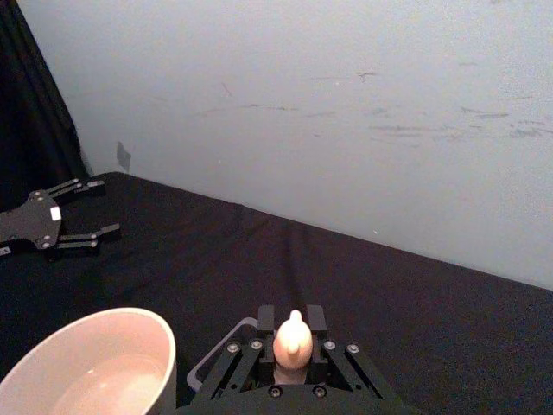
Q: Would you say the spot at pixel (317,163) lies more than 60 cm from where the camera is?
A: no
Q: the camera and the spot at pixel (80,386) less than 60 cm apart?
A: yes
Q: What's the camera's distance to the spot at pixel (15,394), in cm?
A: 25.5 cm
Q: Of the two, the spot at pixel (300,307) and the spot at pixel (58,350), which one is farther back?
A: the spot at pixel (300,307)
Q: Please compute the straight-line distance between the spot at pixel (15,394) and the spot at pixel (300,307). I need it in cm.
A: 25.7 cm
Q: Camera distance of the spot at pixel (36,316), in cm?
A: 41.6 cm
